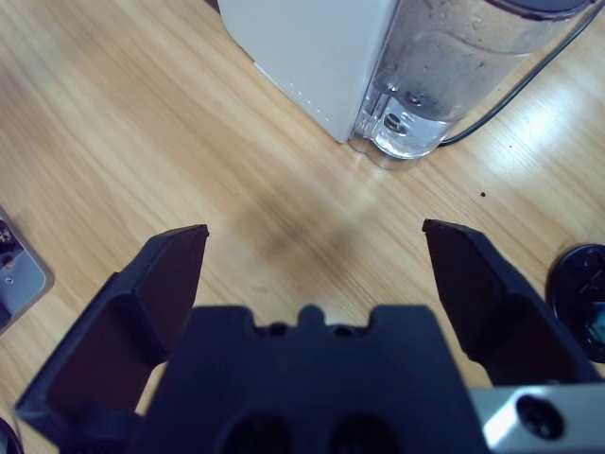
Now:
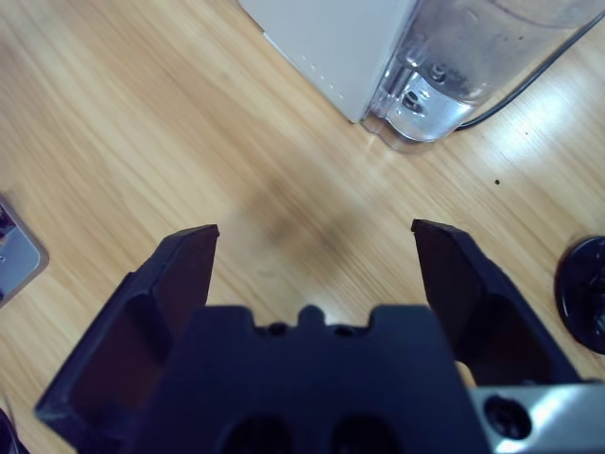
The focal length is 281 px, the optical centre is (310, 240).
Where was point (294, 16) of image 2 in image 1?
[280, 48]
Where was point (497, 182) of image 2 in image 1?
[483, 194]
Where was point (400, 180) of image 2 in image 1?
[387, 195]
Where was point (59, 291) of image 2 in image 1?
[63, 311]
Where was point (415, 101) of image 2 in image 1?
[396, 123]
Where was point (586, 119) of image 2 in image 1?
[571, 130]
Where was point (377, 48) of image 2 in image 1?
[355, 77]
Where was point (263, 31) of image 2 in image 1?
[253, 61]
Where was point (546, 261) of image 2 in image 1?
[536, 270]
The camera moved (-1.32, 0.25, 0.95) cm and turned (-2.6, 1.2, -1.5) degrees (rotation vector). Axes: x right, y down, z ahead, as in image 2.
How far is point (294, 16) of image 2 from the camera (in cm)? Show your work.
Match in image 1: (280, 48)
Lens distortion: small
With the camera's turn undone = (280, 48) rotated by (2.6, -1.2, 1.5) degrees = (278, 27)
Disparity in x = 278 − 294 = -16 px
Pixels from centre = 278 − 310 = -32 px
Depth = (focal length × move right − pixels from centre × move ahead) ÷ disparity = (281 × (-1.32) − (-32) × 0.95) ÷ (-16) = (-370.92 − (-30.4)) ÷ (-16) = -340.52 ÷ (-16) = 21.3 cm
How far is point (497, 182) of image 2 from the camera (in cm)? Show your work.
Match in image 1: (483, 194)
Lens distortion: small
With the camera's turn undone = (483, 194) rotated by (2.6, -1.2, 1.5) degrees = (478, 186)
Disparity in x = 478 − 497 = -19 px
Pixels from centre = 478 − 310 = 168 px
Depth = (focal length × move right − pixels from centre × move ahead) ÷ disparity = (281 × (-1.32) − 168 × 0.95) ÷ (-19) = (-370.92 − 159.6) ÷ (-19) = -530.52 ÷ (-19) = 27.9 cm
